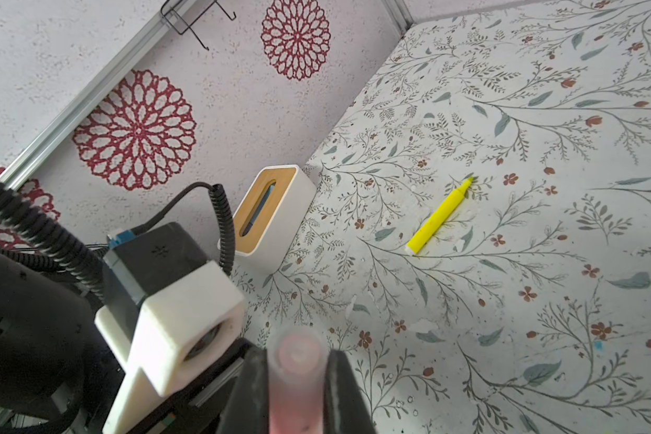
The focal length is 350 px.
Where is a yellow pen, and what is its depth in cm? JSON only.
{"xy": [456, 197], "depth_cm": 44.3}
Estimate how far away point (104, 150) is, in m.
0.624
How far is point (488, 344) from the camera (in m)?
0.333
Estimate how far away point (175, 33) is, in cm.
64.0
